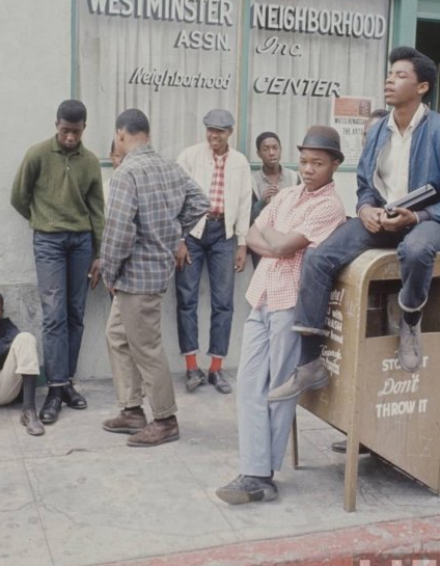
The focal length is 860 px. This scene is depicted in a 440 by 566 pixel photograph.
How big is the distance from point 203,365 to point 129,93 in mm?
2218

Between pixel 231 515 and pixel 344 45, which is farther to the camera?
pixel 344 45

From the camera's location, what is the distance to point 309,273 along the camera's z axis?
167 inches

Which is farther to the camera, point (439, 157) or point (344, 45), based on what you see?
point (344, 45)

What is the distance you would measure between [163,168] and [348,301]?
5.20 ft

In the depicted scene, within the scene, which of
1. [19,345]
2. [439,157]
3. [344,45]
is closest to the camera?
[439,157]

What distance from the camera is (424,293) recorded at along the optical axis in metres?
4.12

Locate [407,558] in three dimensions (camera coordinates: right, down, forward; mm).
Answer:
(897, 1317, 4110)

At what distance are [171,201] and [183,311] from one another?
1510 millimetres

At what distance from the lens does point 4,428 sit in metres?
5.53

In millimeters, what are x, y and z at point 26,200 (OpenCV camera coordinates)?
(-1342, -568, 5972)

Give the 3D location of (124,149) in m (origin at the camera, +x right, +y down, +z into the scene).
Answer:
(-0.59, -0.82, 5.30)

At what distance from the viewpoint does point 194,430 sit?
18.4 ft

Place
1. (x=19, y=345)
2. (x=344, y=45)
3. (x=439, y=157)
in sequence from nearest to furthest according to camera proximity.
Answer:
(x=439, y=157), (x=19, y=345), (x=344, y=45)

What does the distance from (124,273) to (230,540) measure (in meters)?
1.83

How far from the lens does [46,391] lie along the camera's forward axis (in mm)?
6299

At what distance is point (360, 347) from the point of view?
422cm

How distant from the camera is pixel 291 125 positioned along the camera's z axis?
23.5 feet

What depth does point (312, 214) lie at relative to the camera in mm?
4357

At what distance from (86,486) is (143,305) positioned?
115 centimetres

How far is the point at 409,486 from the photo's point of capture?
4760 mm

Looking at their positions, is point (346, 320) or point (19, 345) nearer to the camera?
point (346, 320)

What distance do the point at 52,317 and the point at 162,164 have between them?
1.43 metres
